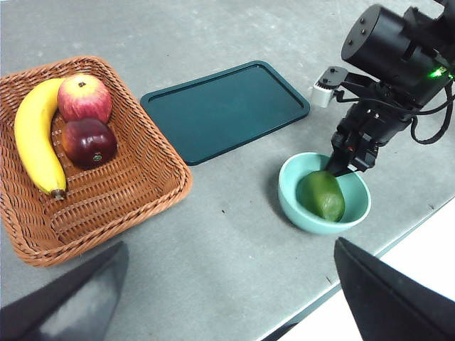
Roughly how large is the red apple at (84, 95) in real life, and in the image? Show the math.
True size ≈ 6.2 cm
Edges: (84, 118), (85, 74)
Size in pixels = √((85 - 84)² + (118 - 74)²) = 44 px
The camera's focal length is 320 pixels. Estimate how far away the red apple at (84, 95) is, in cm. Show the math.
Depth = focal length · true size / size in pixels = 320 · 6.2 / 44 = 45.1 cm
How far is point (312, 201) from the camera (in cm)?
41.7
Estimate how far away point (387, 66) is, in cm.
33.8
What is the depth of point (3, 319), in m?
0.073
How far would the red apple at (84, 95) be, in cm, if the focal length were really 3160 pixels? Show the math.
Depth = focal length · true size / size in pixels = 3160 · 6.2 / 44 = 445.3 cm
